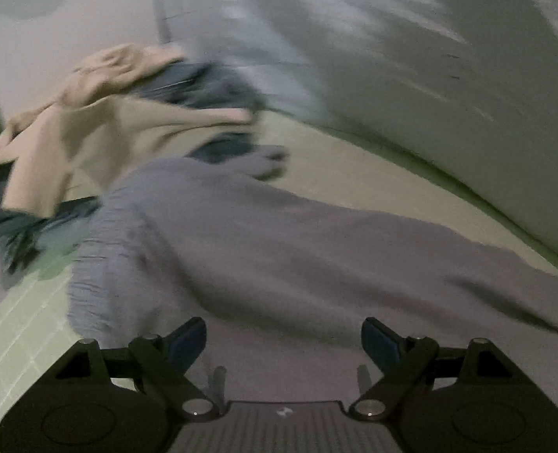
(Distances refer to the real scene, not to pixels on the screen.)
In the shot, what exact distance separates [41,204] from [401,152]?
45.6 centimetres

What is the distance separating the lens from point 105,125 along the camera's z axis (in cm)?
23.4

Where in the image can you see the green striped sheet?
[18, 352]

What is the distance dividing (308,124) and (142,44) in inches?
15.83

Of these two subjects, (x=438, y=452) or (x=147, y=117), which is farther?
(x=147, y=117)

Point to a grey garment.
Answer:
[245, 250]

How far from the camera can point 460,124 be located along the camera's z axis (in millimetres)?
278

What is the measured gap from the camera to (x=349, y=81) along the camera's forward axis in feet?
1.149

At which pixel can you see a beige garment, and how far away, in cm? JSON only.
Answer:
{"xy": [89, 133], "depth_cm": 22.1}

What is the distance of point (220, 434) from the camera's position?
0.047 m

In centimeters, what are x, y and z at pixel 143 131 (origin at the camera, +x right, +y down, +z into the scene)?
(-14.2, -10.2, 27.2)

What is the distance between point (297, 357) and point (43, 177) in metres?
0.273

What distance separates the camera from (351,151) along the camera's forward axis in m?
0.397

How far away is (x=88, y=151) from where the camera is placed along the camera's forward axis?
22.7 centimetres

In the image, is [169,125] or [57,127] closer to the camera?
[57,127]

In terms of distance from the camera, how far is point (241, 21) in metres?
0.381

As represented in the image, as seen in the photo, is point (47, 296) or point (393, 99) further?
point (393, 99)

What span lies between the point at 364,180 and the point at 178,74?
266mm

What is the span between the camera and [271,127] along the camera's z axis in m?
0.437

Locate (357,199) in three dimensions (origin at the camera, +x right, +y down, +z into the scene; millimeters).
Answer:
(89, -31, 321)
